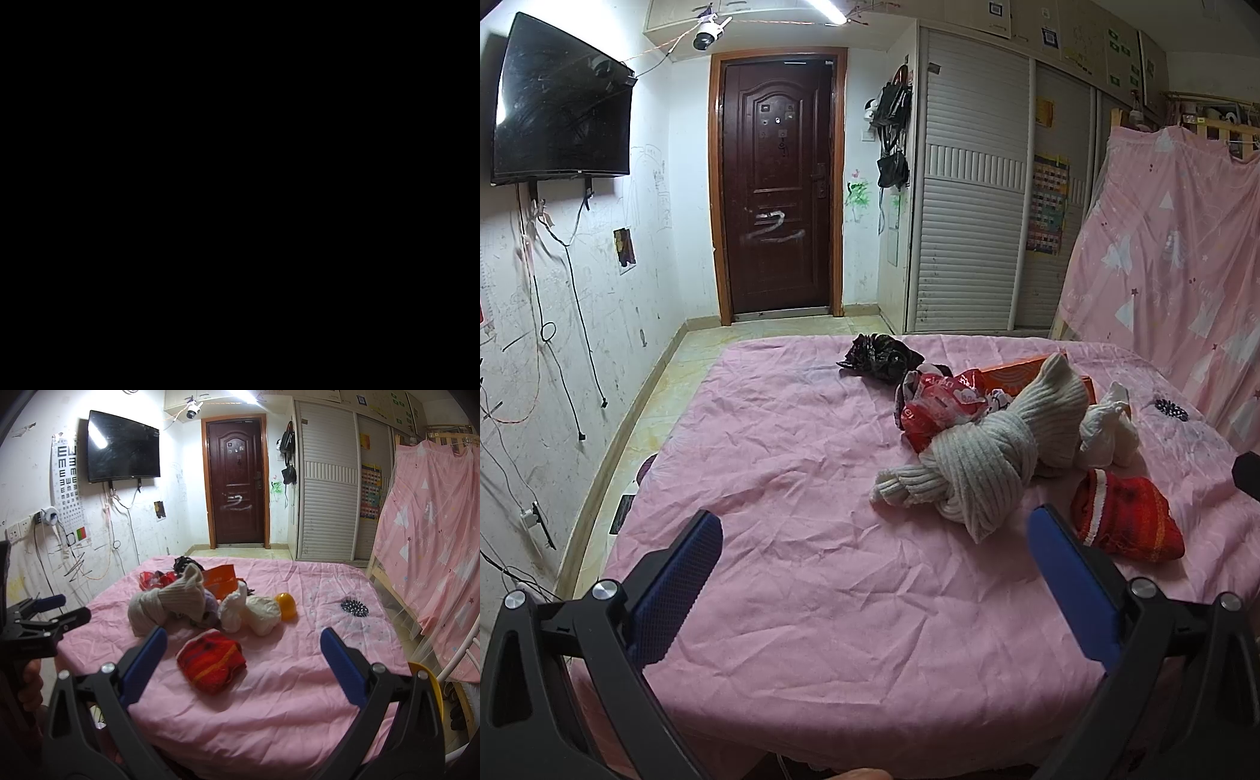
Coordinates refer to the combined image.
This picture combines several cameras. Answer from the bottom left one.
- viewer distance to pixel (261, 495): 8 feet
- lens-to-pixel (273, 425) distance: 6 feet
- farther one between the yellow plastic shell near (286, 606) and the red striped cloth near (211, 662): the yellow plastic shell
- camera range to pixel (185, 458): 7 feet
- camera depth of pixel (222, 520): 9 feet
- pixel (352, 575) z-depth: 1 foot
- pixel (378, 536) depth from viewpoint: 4 feet
